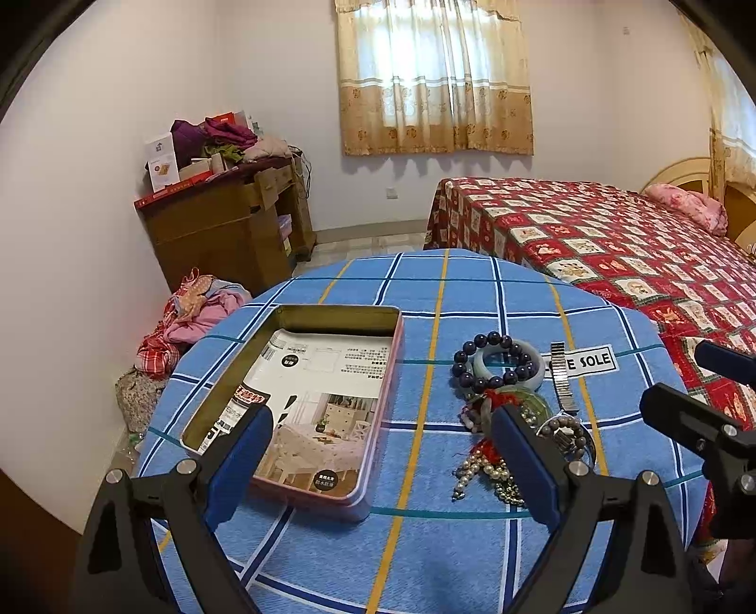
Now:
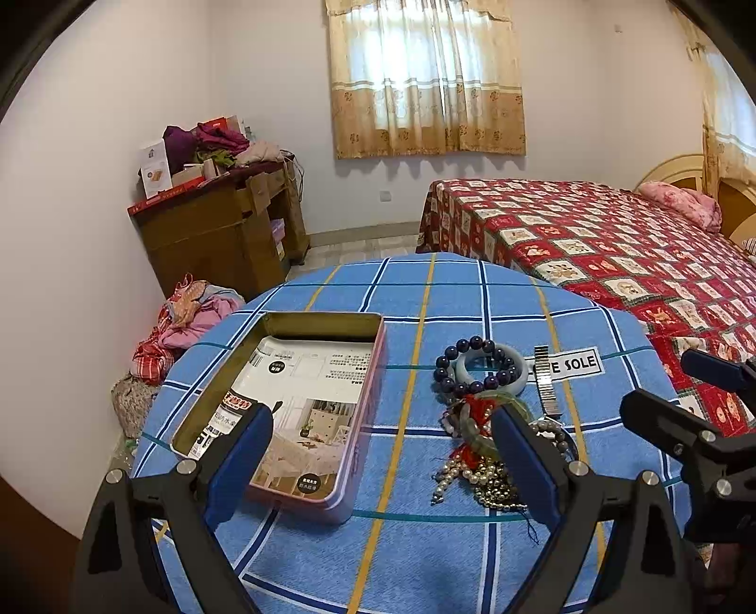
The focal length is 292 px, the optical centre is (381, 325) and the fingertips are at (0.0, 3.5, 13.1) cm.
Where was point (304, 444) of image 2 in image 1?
[319, 440]
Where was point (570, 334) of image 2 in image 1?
[583, 331]
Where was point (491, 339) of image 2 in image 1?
[508, 335]
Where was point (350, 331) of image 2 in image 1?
[366, 325]
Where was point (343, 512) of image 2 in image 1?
[363, 509]
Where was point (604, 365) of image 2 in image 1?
[618, 363]
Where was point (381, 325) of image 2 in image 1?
[399, 319]
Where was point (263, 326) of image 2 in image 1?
[276, 318]
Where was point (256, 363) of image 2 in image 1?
[269, 356]
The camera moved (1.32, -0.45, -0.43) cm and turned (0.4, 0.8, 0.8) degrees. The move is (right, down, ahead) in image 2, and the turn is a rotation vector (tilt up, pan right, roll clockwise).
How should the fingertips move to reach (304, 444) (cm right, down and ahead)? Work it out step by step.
In image 1: (319, 440)
Lens distortion: too large to triangulate
Depth ≈ 22.9 cm
Right of the camera ≈ -6.6 cm
Down from the camera ≈ 10.2 cm
Offset = (right, down, depth) - fingertips = (-6.6, 10.2, 22.9) - (0.0, 3.5, 13.1) = (-6.6, 6.7, 9.8) cm
Would closing now pinch that exact spot? no
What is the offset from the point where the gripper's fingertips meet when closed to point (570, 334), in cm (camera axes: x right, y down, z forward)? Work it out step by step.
In image 1: (583, 331)
Lens distortion: too large to triangulate
Depth ≈ 28.1 cm
Right of the camera ≈ 21.4 cm
Down from the camera ≈ 1.0 cm
Offset = (right, down, depth) - fingertips = (21.4, 1.0, 28.1) - (0.0, 3.5, 13.1) = (21.4, -2.5, 15.0) cm
Would closing now pinch that exact spot? no
